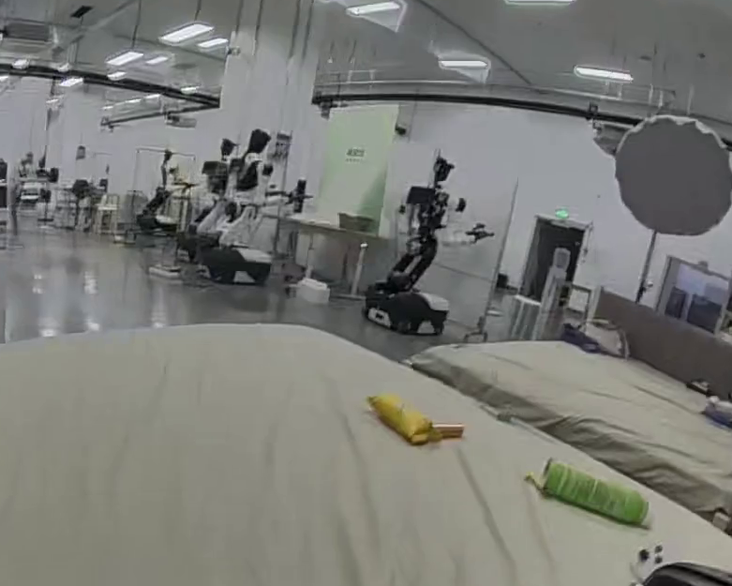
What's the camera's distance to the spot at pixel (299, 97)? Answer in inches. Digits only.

295.7

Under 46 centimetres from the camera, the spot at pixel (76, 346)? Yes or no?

no

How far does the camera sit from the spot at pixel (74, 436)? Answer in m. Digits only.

0.521

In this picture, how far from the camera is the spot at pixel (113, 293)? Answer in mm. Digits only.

4019

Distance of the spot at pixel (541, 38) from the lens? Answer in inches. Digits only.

353.6

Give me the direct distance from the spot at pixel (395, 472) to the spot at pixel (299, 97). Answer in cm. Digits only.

758.7

